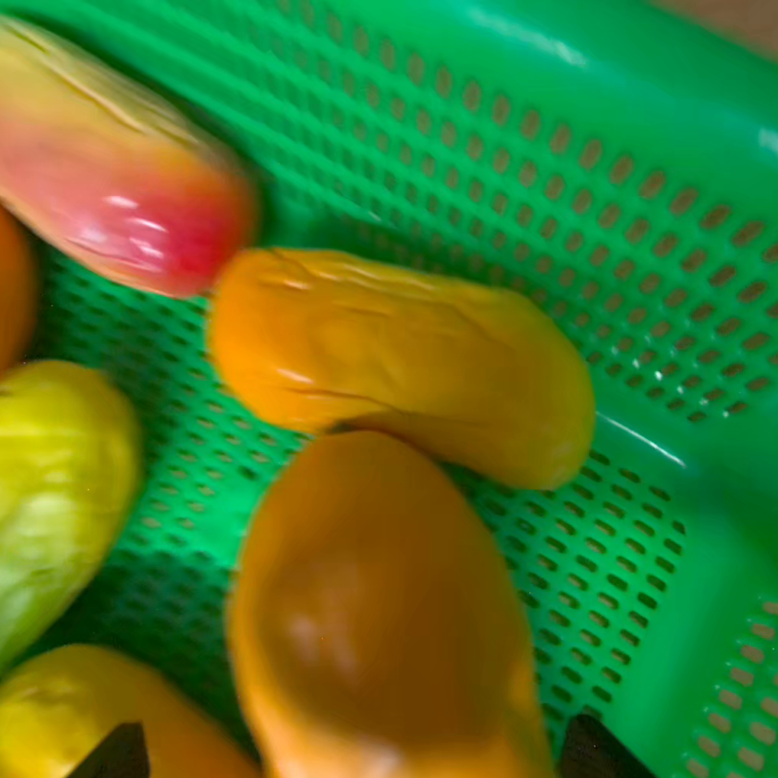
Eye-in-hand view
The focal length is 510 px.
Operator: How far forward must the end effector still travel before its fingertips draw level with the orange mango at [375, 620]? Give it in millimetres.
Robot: 23 millimetres
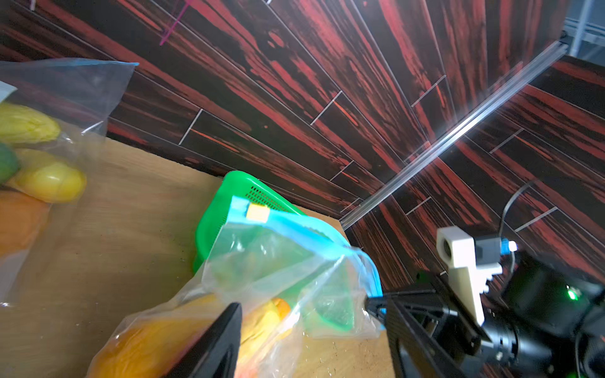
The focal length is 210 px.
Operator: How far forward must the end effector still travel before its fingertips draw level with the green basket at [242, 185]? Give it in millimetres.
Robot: 382 millimetres
